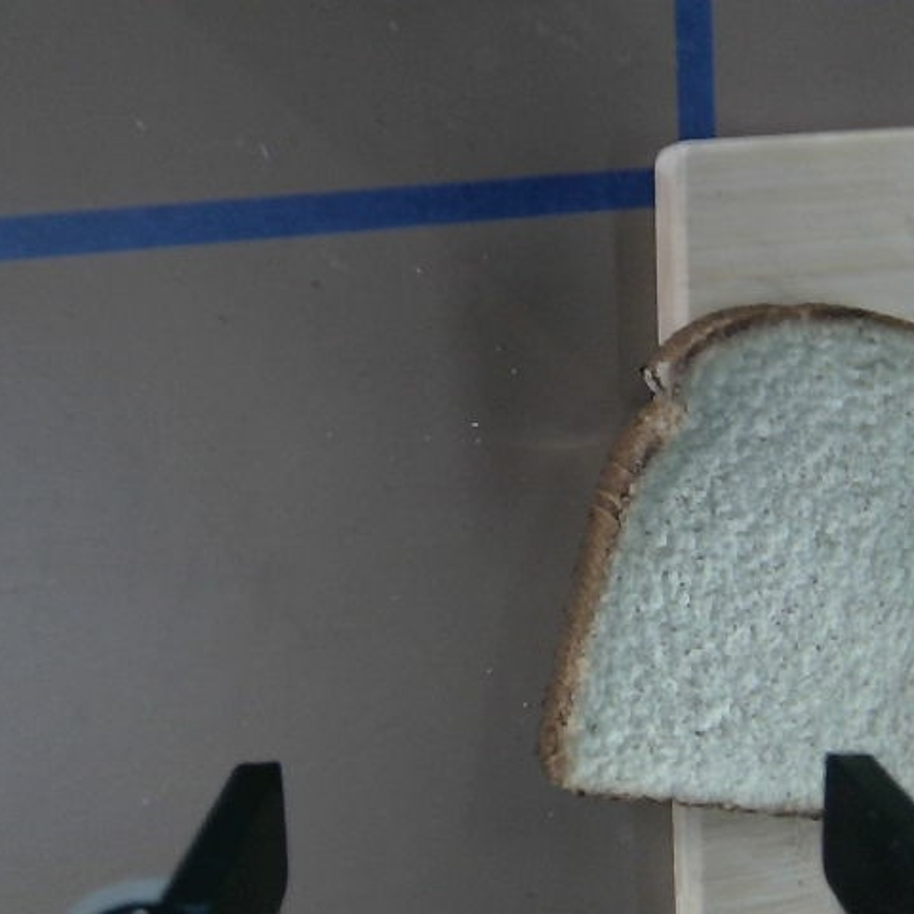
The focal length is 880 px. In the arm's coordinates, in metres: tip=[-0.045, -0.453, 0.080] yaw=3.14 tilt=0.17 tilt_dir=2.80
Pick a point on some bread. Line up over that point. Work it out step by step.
Bread: at (793, 515)
Spot straight below the gripper: (477, 626)
Offset right in the picture: about 0.079 m
Offset up in the picture: about 0.032 m
Picture right, in the arm's axes = (cos(yaw), sin(yaw)) = (cos(3.14), sin(3.14)) = (-1.000, 0.002)
Picture up, in the arm's axes = (-sin(yaw), cos(yaw)) = (-0.002, -1.000)
Move = offset right * picture right + offset up * picture up = 0.079 * (-1.000, 0.002) + 0.032 * (-0.002, -1.000) = (-0.079, -0.032) m
New position = tip + move = (-0.045, -0.453) + (-0.079, -0.032) = (-0.124, -0.485) m
Length of the move = sqrt((-0.079)^2 + (-0.032)^2) = 0.085 m
Lined up to begin with (within 0.02 m)? 0.085 >= 0.02, so no
